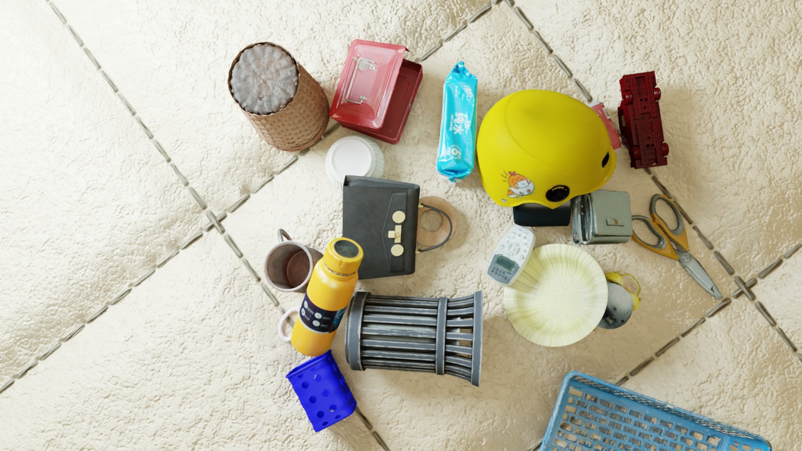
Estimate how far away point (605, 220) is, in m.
0.994
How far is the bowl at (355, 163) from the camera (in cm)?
107.2
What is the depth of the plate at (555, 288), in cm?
103.1
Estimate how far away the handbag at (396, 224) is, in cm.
103.6
